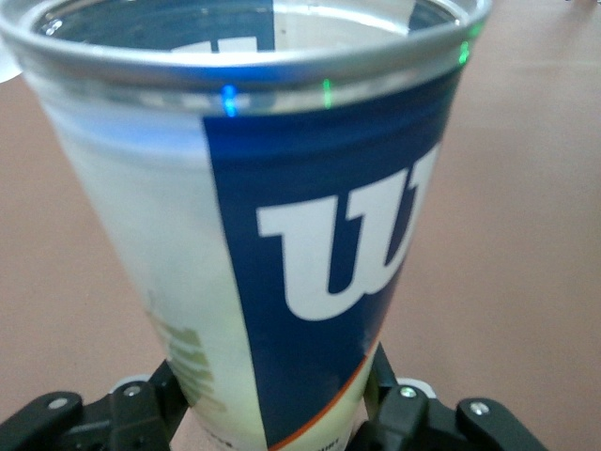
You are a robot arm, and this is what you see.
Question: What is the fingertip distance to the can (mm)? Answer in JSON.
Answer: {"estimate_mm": 140}

